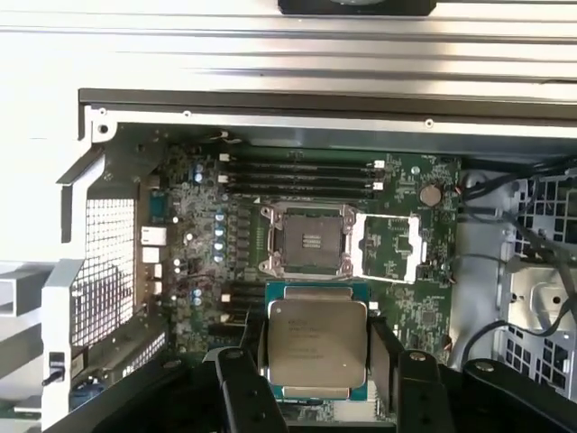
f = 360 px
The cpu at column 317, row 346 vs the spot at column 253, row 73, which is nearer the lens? The cpu at column 317, row 346 sits closer.
